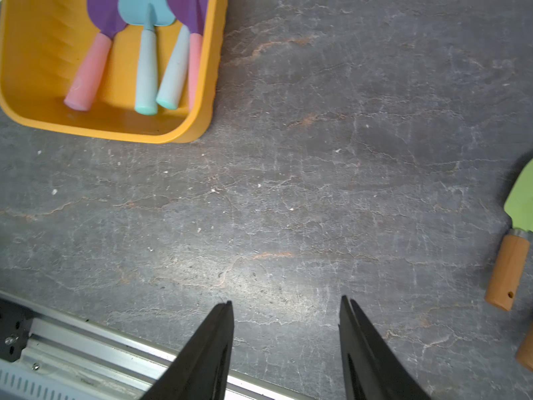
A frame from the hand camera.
Reaching the purple-bladed shovel seen at 106,18 means the fingers travel 0.246 m left, 0.153 m up and 0.311 m forward.
